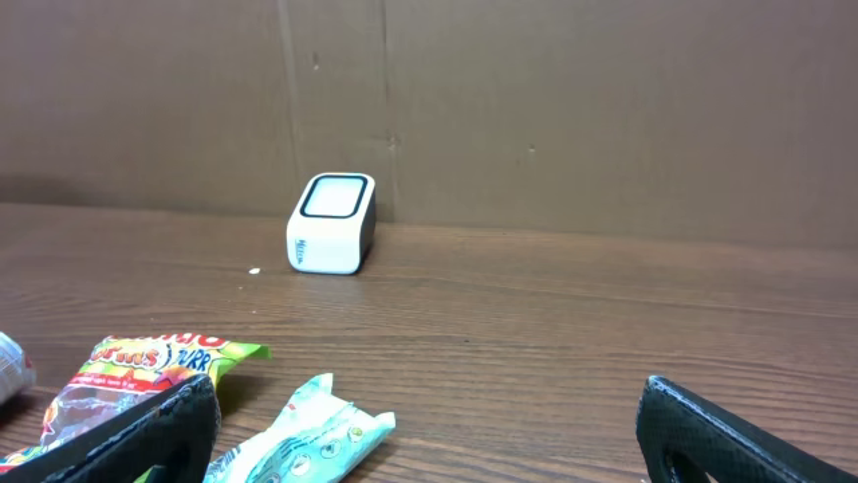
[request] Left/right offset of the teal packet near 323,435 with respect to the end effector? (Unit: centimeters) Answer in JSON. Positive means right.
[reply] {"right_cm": -6.2}
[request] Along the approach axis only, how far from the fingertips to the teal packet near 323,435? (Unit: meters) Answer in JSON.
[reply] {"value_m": 0.117}
